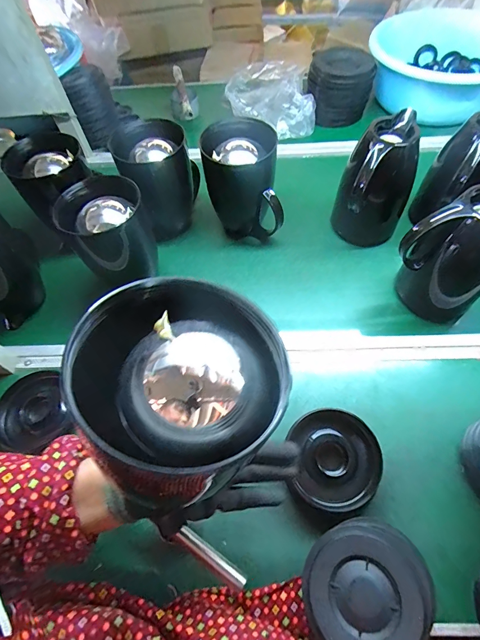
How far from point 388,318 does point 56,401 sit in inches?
22.68

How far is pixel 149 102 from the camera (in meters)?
1.005

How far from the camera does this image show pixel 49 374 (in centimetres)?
55.0

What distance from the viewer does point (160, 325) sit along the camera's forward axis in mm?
226

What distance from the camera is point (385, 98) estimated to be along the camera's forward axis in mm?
865

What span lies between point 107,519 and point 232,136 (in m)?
0.579

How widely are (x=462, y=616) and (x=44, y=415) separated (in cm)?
59.8

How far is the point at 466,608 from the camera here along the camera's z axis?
15.42 inches

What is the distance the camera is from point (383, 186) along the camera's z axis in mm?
589

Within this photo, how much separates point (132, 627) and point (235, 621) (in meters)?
0.121

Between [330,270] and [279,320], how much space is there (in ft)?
0.488

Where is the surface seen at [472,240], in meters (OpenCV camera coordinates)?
(0.327, -0.112, 0.480)

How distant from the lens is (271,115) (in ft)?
2.906

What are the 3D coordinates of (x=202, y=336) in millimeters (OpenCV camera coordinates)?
(-25, 11, 229)

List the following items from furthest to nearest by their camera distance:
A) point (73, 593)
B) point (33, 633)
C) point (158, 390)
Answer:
point (73, 593)
point (33, 633)
point (158, 390)

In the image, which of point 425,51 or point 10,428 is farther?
point 425,51

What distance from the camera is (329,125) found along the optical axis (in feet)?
2.958

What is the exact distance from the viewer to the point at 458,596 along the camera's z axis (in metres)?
0.396

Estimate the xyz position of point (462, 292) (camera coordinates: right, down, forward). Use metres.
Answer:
(0.351, -0.044, 0.540)

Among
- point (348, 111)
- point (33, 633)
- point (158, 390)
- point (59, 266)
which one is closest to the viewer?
point (158, 390)

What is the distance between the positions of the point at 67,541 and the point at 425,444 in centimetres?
45.3

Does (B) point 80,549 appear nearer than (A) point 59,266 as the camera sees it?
Yes

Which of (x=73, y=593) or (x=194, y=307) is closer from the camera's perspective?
(x=194, y=307)
